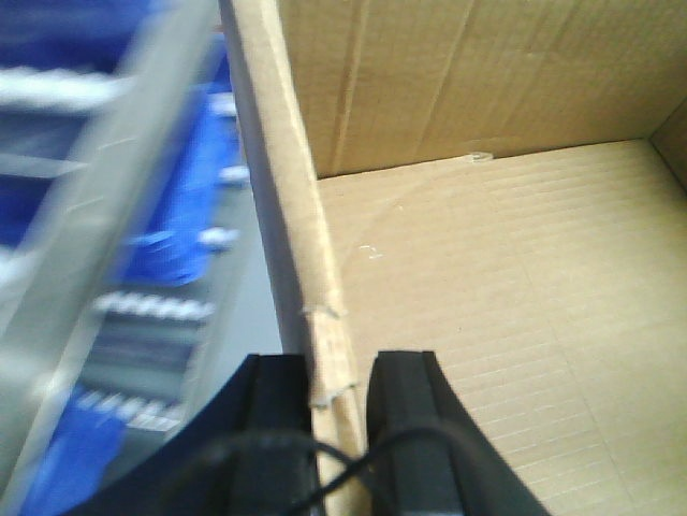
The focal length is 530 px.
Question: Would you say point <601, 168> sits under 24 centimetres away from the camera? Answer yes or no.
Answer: no

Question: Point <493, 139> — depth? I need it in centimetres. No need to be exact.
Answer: 37 centimetres.

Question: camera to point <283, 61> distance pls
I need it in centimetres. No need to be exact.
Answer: Depth: 13 centimetres.

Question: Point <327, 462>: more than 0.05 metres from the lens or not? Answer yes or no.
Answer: yes

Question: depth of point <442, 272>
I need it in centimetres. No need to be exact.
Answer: It's about 33 centimetres away.

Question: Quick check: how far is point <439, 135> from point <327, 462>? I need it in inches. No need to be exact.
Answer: That's roughly 12 inches.

